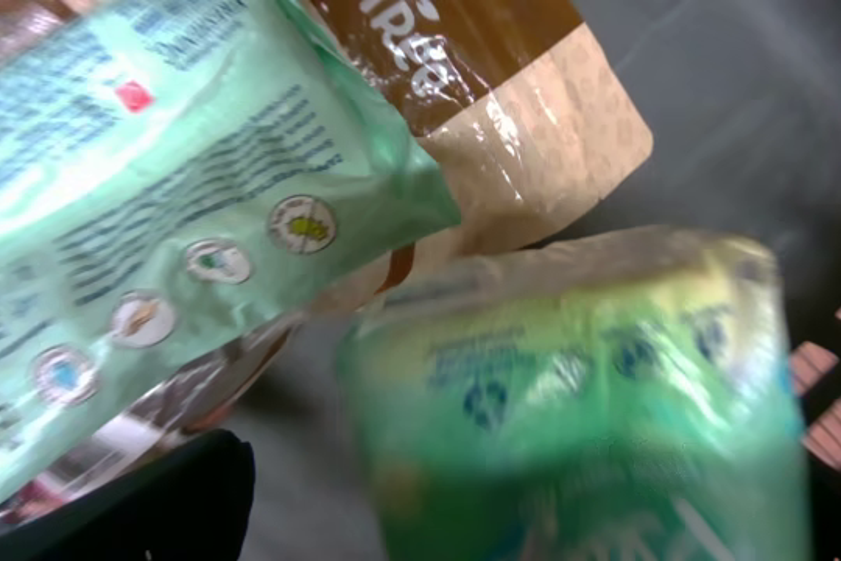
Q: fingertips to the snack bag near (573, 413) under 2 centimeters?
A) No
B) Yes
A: A
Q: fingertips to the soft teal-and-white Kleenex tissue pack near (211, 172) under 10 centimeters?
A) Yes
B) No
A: A
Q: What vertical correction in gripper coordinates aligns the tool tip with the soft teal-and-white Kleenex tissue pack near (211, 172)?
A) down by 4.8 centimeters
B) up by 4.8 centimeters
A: B
